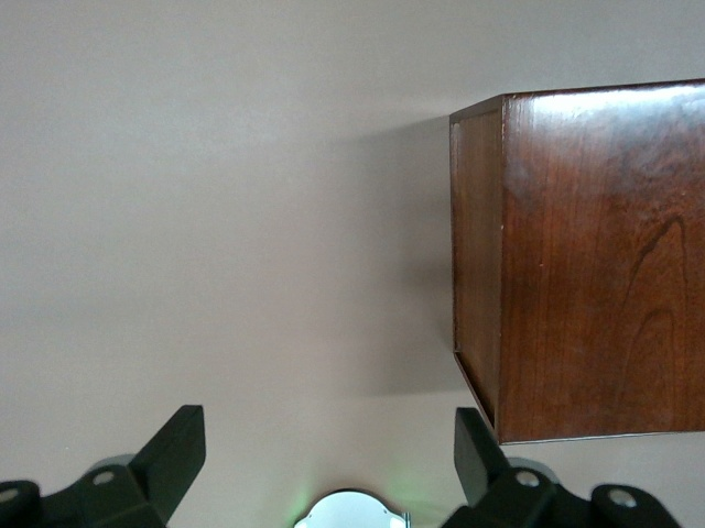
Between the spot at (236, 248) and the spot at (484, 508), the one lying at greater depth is the spot at (236, 248).
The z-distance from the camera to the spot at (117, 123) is 563 mm.
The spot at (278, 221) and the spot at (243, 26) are 249 mm apart.
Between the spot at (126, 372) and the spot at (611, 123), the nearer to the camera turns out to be the spot at (611, 123).
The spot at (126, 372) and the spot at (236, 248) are 270 mm apart.
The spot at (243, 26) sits 532 mm from the camera.
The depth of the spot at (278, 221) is 596 mm.
